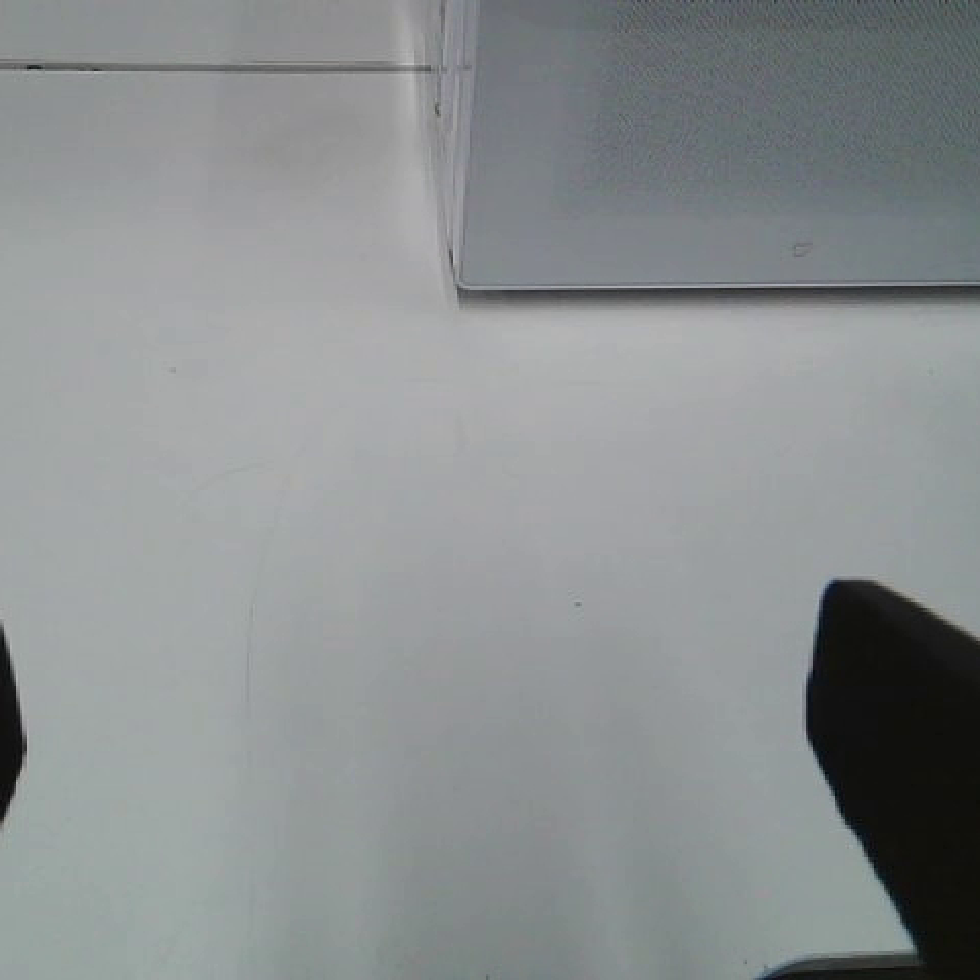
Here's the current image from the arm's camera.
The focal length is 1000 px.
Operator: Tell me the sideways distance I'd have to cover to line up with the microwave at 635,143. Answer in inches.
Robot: About 4.2 in right.
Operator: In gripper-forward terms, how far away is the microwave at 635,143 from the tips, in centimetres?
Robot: The microwave at 635,143: 38.1 cm.
